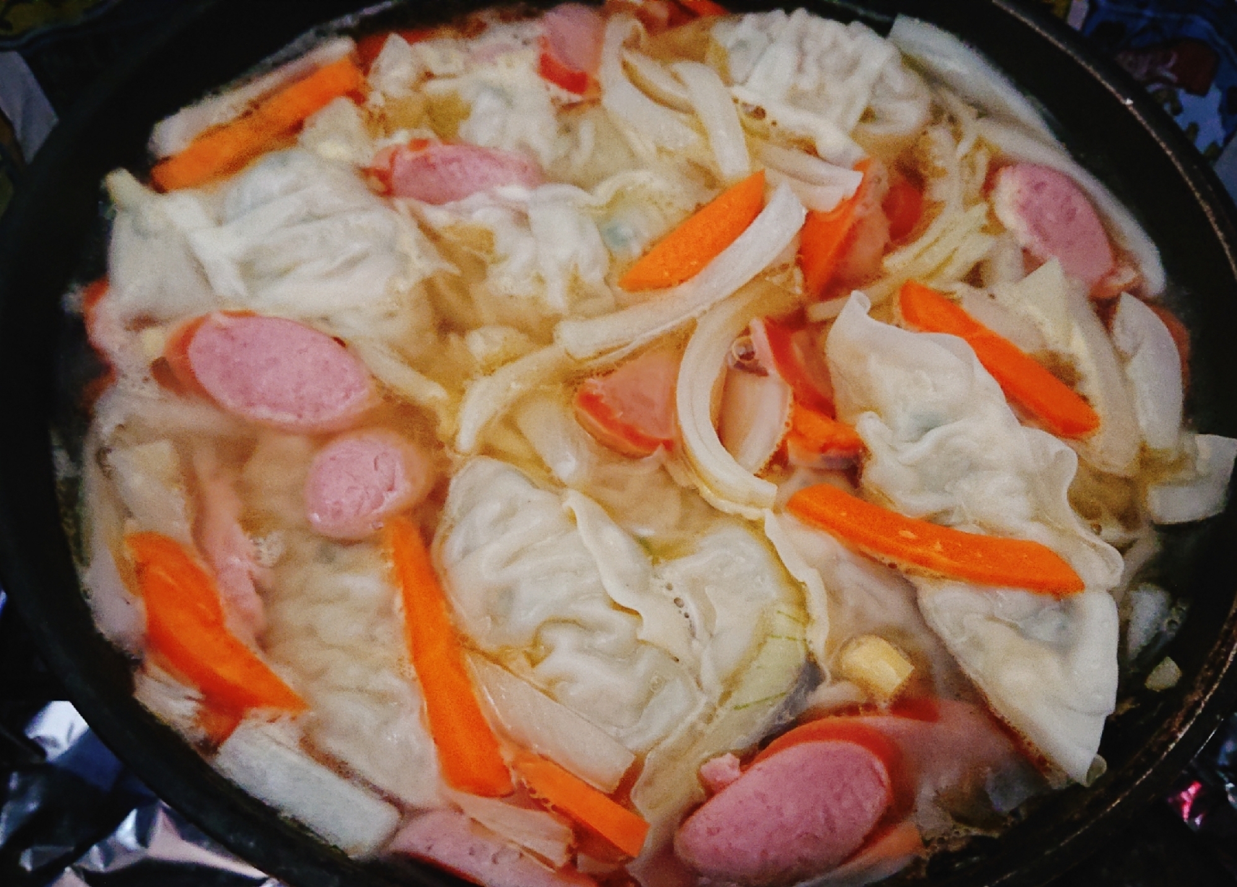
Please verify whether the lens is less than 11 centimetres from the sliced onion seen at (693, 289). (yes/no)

No.

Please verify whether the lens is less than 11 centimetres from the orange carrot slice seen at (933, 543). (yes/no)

No.

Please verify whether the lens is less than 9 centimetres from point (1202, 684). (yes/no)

No.

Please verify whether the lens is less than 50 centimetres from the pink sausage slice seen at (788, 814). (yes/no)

Yes.

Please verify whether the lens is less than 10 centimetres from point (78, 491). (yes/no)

No.

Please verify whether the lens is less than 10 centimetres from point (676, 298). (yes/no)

No.

